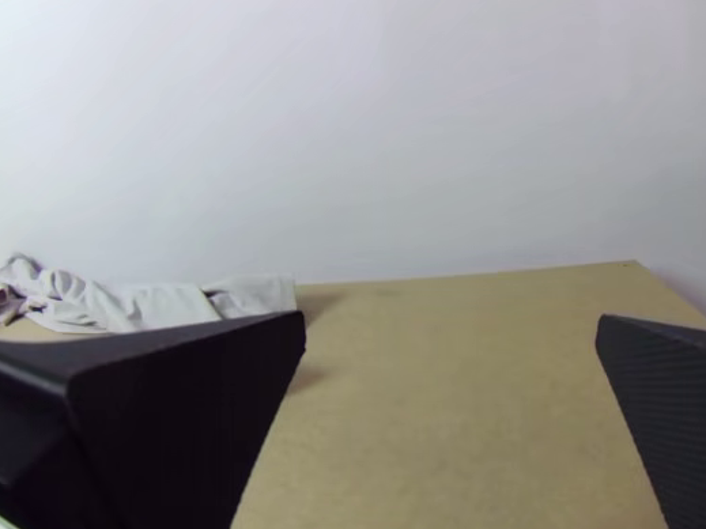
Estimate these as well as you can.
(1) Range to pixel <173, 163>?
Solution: 0.602 m, roughly.
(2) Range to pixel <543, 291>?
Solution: 0.476 m, roughly.
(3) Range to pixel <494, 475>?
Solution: 0.246 m, roughly.
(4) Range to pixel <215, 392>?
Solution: 0.079 m, roughly.
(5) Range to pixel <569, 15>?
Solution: 0.477 m, roughly.
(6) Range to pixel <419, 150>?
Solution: 0.557 m, roughly.
